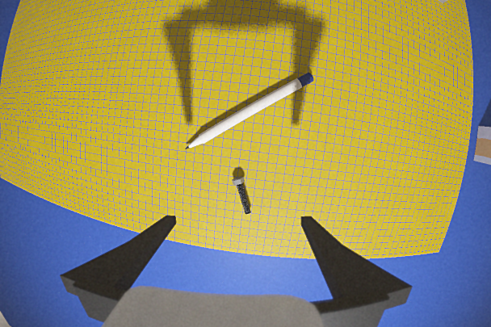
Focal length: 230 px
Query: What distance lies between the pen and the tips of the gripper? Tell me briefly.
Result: That's about 0.090 meters.
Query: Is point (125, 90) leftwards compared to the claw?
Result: yes
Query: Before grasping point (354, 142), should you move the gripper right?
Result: yes
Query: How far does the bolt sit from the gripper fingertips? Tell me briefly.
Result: It's 0.054 meters.
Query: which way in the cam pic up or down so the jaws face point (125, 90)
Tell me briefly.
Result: It's up.
